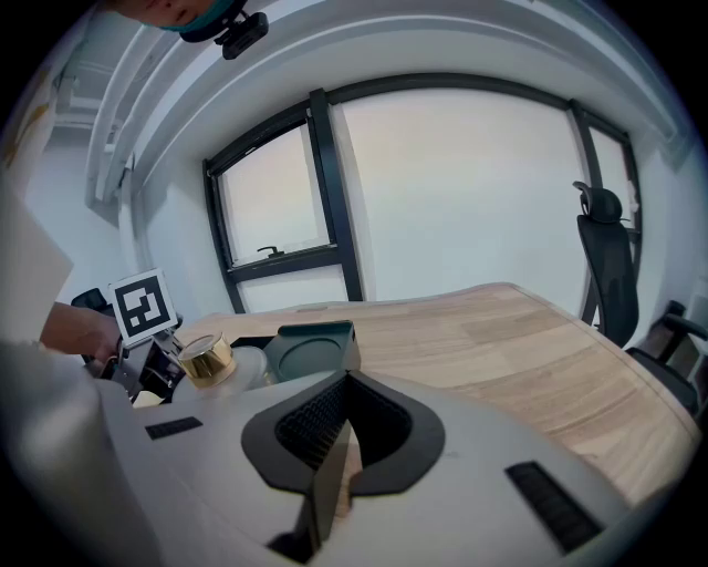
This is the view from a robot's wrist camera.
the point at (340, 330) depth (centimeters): 24.9
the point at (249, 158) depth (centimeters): 75.7
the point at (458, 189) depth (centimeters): 63.6
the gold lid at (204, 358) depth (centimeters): 6.5
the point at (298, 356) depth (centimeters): 20.7
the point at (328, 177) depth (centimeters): 66.3
